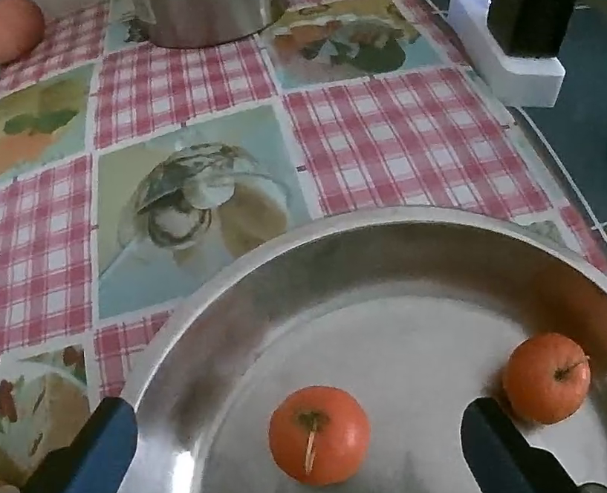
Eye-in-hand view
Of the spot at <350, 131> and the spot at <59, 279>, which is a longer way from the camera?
spot at <350, 131>

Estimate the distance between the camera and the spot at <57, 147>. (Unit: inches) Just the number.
10.7

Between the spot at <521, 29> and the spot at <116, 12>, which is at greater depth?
spot at <116, 12>

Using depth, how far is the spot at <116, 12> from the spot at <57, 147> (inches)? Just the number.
7.5

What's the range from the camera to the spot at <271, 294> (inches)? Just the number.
7.1

